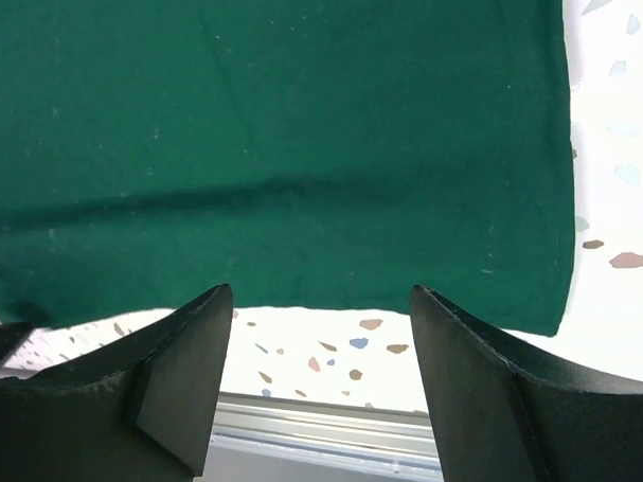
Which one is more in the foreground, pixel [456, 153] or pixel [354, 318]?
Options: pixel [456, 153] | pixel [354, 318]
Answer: pixel [456, 153]
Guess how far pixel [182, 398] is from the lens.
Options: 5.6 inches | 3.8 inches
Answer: 3.8 inches
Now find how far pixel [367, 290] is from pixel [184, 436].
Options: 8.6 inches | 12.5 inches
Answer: 8.6 inches
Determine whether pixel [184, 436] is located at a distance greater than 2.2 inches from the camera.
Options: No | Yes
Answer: Yes
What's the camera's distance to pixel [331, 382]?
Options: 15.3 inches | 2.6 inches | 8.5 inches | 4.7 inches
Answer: 15.3 inches
